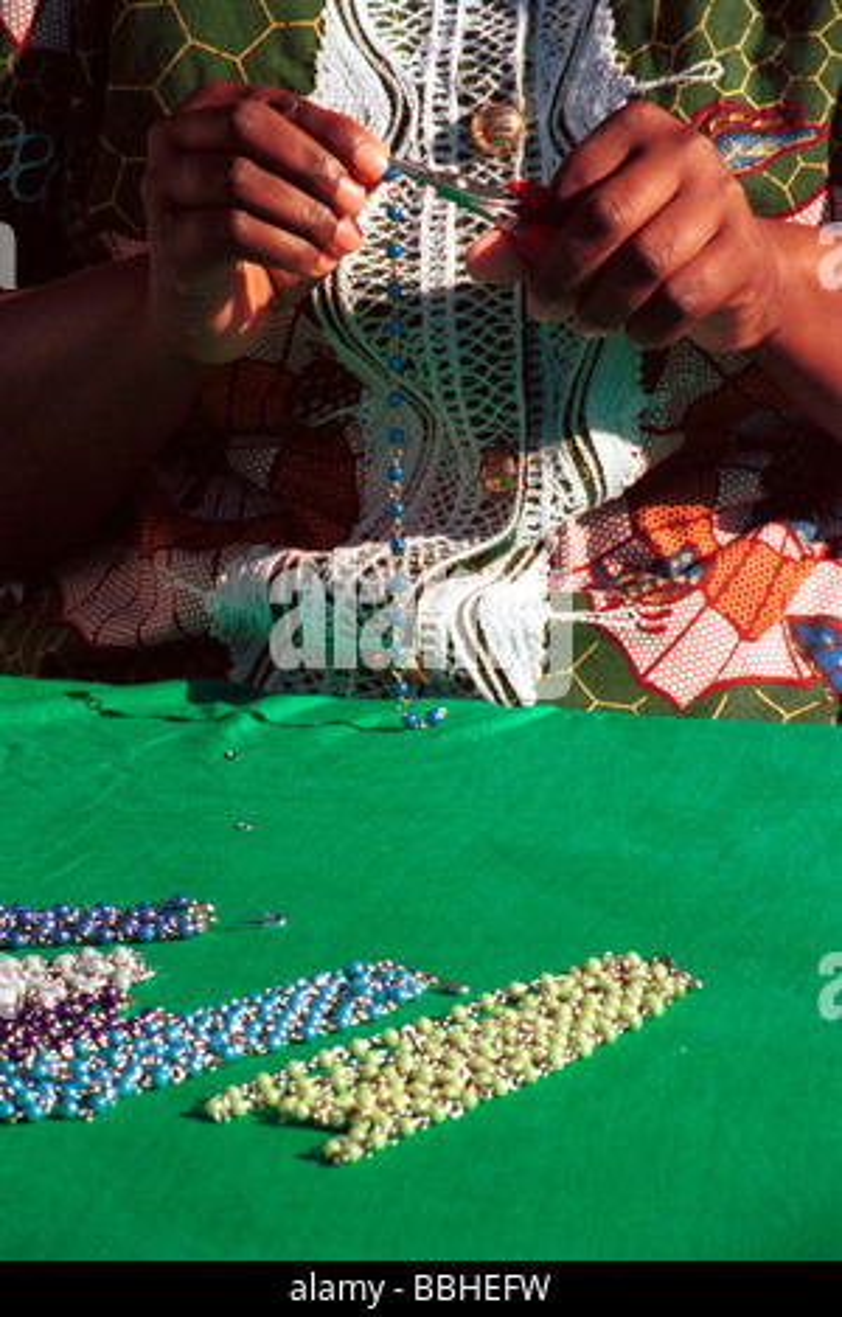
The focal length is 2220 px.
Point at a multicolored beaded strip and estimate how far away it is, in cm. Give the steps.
Pixel: (397, 490)
Edge pixels: (391, 169), (408, 725)
Size in the image = sqrt((408 - 391)**2 + (725 - 169)**2) = 556 px
Physical size ~ 18.0 cm
Distance from the camera = focal length * physical size / size in the image = 2220 * 18.0 / 556 = 71.9 cm
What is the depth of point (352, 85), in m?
0.745
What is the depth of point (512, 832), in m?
0.620
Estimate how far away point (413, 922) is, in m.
0.575
